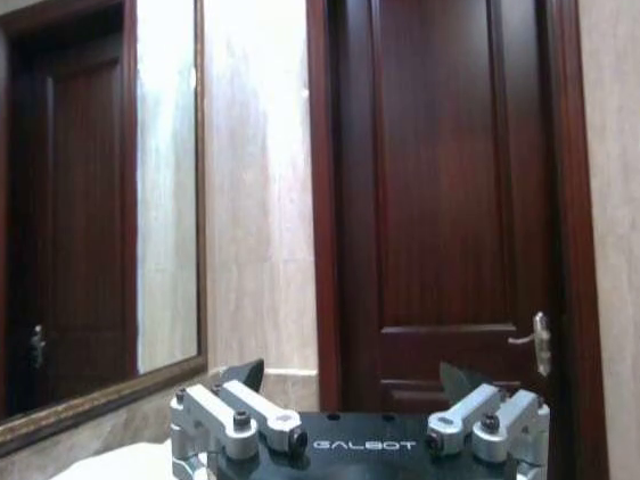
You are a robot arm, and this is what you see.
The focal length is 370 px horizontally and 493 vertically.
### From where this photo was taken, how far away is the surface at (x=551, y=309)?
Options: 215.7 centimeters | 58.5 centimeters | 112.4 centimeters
112.4 centimeters

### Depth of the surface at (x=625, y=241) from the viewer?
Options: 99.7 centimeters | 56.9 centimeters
99.7 centimeters

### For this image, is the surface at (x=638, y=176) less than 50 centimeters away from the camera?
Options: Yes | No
No

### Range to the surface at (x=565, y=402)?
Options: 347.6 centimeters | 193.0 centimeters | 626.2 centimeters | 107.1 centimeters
107.1 centimeters

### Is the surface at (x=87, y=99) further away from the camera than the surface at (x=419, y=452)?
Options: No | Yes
Yes

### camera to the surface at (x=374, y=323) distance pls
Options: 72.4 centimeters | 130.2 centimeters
130.2 centimeters

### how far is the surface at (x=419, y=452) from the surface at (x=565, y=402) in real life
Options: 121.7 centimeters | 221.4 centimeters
121.7 centimeters

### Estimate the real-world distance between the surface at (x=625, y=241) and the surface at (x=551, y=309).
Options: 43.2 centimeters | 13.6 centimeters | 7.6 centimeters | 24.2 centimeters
24.2 centimeters

